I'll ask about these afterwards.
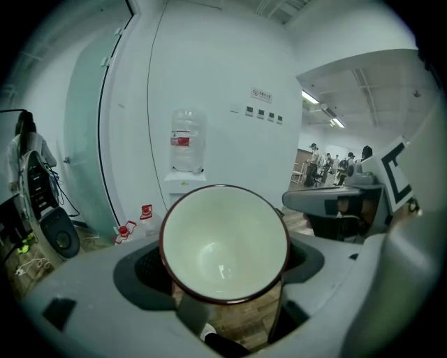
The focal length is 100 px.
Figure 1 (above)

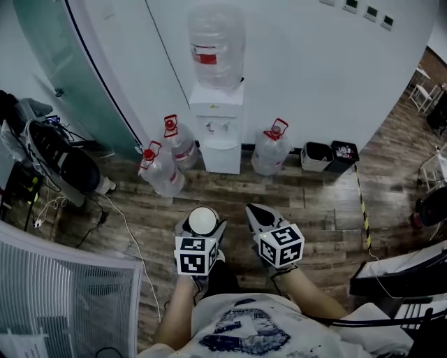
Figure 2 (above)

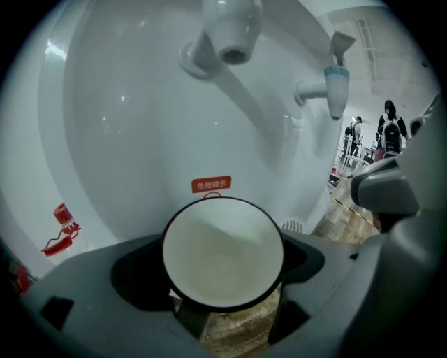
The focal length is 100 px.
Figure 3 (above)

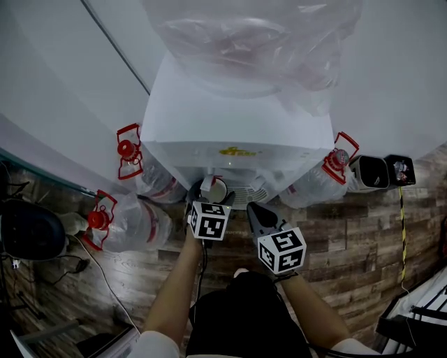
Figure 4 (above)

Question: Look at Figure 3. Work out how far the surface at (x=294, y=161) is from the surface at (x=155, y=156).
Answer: The real-world distance between the surface at (x=294, y=161) and the surface at (x=155, y=156) is approximately 0.136 metres.

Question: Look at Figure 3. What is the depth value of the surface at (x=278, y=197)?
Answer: The camera depth at the surface at (x=278, y=197) is 0.123 metres.

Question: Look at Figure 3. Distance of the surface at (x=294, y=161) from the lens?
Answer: The distance from the camera to the surface at (x=294, y=161) is 0.111 metres.

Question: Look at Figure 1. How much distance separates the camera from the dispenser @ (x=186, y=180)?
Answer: The camera sees the dispenser @ (x=186, y=180) at a depth of 0.698 metres.

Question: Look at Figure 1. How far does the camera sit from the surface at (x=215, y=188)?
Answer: The surface at (x=215, y=188) lies at roughly 0.090 metres from the camera.

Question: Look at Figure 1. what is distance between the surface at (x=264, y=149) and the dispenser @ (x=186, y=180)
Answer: Between the surface at (x=264, y=149) and the dispenser @ (x=186, y=180), the distance is 0.895 metres.

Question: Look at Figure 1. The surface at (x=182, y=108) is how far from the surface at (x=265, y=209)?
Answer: The vector from the surface at (x=265, y=209) to the surface at (x=182, y=108) has a length of 0.777 metres.

